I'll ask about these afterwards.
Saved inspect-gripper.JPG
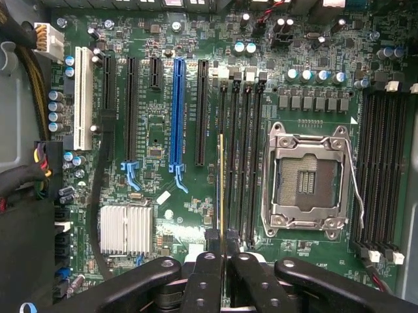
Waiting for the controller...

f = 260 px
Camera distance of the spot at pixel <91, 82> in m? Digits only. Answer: 0.223
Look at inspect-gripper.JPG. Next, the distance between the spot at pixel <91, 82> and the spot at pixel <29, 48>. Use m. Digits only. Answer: 0.049
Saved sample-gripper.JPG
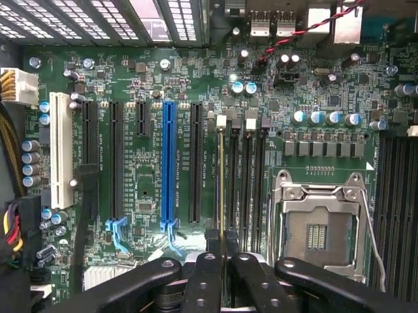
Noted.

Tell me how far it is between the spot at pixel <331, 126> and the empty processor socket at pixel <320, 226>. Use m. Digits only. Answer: 0.078
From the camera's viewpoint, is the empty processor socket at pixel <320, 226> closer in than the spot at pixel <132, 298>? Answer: no
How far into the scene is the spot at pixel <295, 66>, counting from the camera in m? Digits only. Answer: 0.192
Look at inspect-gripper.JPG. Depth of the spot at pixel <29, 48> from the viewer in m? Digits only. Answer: 0.184
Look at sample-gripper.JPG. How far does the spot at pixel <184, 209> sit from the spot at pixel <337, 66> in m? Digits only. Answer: 0.161
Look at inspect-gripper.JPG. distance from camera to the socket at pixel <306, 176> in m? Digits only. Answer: 0.227
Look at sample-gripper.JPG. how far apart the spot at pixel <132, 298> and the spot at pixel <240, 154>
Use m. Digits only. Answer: 0.133
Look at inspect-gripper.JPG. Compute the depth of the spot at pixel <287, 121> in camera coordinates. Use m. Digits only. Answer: 0.225
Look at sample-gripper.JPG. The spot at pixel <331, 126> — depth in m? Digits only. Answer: 0.196
